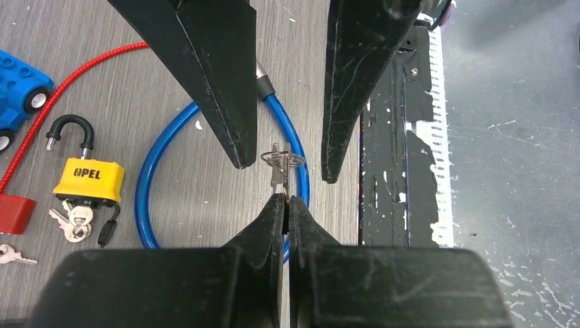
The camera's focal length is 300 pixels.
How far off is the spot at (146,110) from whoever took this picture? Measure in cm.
Its depth is about 30.8cm.
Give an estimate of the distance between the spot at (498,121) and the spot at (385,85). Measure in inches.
The distance is about 7.4in.
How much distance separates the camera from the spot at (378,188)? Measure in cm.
Somewhere near 35.9cm.
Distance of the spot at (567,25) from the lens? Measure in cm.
Looks like 51.8cm.
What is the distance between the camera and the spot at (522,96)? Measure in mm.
454mm from the camera.
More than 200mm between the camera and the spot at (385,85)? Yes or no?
Yes.
